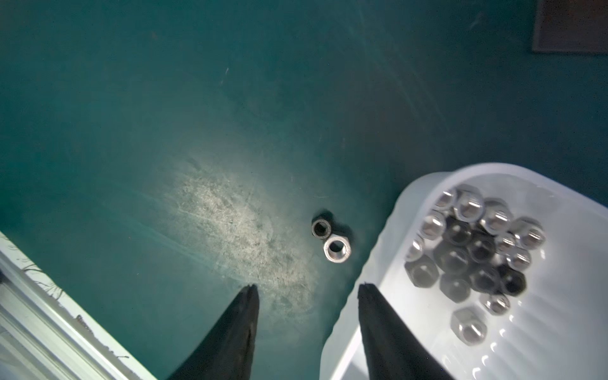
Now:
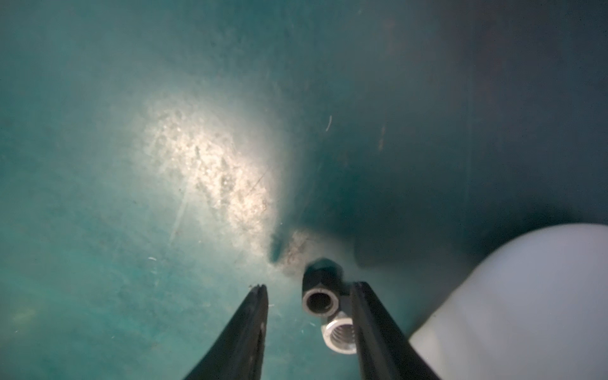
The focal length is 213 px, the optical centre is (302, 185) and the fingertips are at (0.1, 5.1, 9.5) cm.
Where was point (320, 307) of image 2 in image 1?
[321, 232]
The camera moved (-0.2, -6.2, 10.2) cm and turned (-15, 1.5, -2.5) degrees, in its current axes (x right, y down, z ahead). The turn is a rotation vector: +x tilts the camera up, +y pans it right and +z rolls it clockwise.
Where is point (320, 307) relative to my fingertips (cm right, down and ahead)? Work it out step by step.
Match in image 1: (321, 232)
Lens distortion: small
With the camera's turn undone = (321, 232) rotated by (15, -1.5, 2.5) degrees = (314, 176)
Parallax in y = 176 − 307 = -131 px
Pixels from centre = 176 − 185 = -9 px
Depth = (focal length × move down − pixels from centre × move ahead) ÷ parallax = (213 × (-6.2) − (-9) × 10.2) ÷ (-131) = (-1320.6 − (-91.8)) ÷ (-131) = -1228.8 ÷ (-131) = 9.4 cm
Right of the camera ≈ 0.8 cm
Down from the camera ≈ 5.0 cm
Offset = (right, down, depth) − fingertips = (0.8, 5.0, 9.4) − (0.1, 5.1, 9.5) = (0.7, -0.1, -0.1) cm
If I closed now, would that point be between the fingertips? yes
